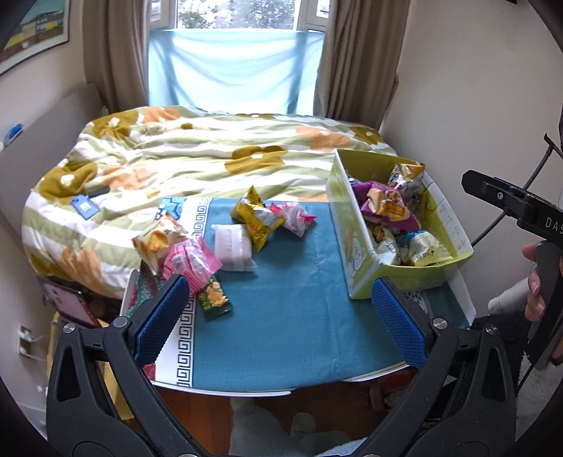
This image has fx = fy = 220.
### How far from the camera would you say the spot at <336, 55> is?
I'd say 97.8 centimeters.

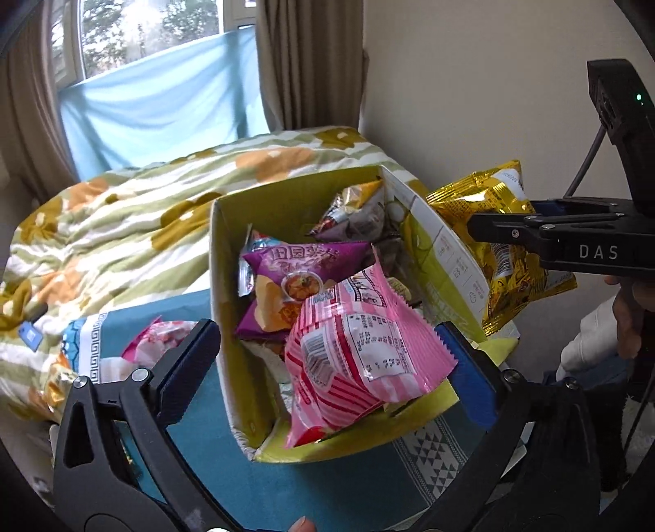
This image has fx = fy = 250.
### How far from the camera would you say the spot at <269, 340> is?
I'd say 22.2 centimeters.

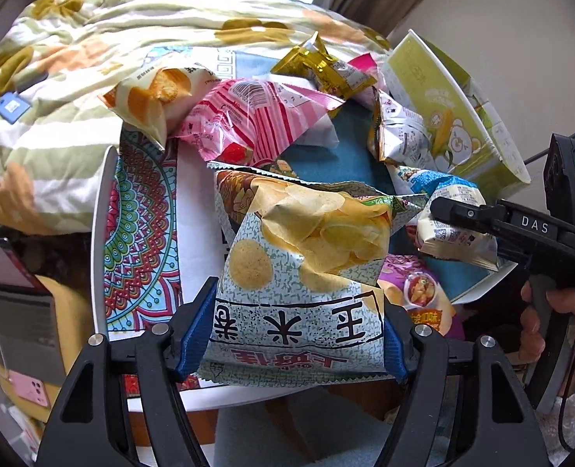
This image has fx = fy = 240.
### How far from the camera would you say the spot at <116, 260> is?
I'd say 14.4 centimeters.

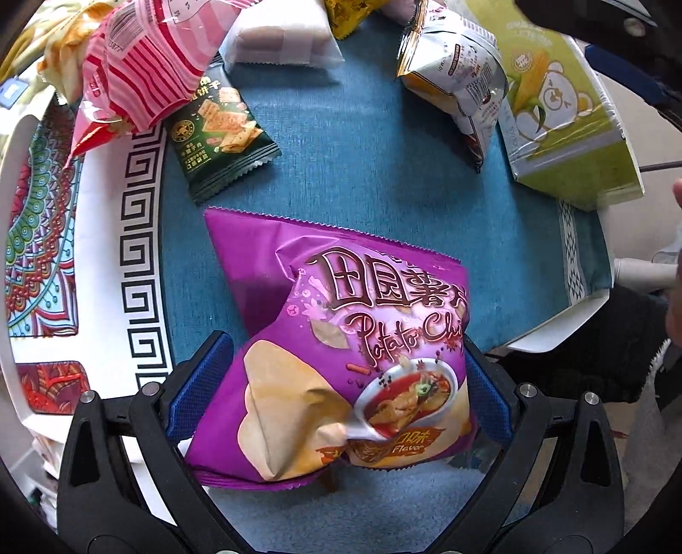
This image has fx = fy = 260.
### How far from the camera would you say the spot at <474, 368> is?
I'd say 8.4 centimeters.

